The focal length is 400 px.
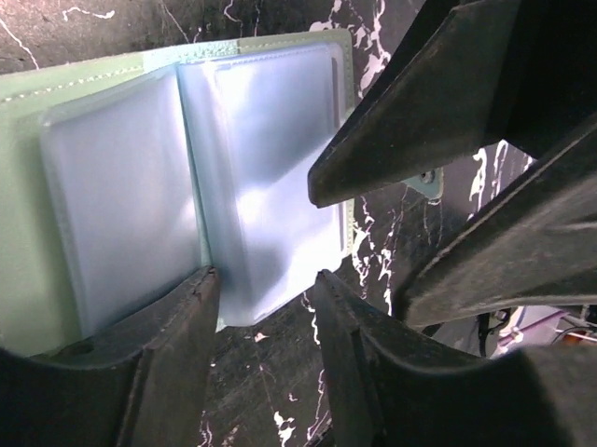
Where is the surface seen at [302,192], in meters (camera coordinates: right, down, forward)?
(0.001, -0.012, 0.153)

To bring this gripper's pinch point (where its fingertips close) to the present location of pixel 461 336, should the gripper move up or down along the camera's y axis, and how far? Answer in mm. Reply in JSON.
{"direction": "down", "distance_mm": 86}

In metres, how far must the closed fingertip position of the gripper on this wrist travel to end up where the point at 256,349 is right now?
0.050

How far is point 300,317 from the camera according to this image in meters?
0.197

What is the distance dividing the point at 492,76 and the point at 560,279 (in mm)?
63

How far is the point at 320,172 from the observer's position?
12.1 cm

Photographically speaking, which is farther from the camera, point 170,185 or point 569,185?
point 170,185

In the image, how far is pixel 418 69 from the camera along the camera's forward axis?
0.113 metres

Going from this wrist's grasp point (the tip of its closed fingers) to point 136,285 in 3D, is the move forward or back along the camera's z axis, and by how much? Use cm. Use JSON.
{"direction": "back", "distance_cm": 4.4}

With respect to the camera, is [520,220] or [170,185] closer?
[520,220]

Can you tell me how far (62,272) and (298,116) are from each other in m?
0.091

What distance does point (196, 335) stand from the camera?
0.116 metres

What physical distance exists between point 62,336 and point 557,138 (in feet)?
0.497

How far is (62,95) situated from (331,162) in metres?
0.072

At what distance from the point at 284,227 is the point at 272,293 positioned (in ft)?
0.086

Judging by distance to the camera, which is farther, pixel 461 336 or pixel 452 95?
pixel 461 336

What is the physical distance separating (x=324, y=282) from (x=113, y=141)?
76 millimetres

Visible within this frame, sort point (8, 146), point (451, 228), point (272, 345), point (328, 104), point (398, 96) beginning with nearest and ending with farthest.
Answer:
point (8, 146) → point (398, 96) → point (328, 104) → point (272, 345) → point (451, 228)

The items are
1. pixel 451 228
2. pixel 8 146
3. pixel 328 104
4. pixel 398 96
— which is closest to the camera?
pixel 8 146

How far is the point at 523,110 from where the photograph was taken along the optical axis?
0.450 feet

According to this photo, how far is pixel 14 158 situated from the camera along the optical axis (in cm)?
7.4

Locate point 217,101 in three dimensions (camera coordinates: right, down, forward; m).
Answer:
(-0.023, -0.035, 0.114)

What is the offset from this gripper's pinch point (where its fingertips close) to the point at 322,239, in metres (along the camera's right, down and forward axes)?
(0.023, -0.012, 0.023)

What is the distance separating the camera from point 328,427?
247 mm

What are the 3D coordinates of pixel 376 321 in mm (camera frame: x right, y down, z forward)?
(18, 23, 94)

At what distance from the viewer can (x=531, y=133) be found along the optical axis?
0.139 meters

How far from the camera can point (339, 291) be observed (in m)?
0.115
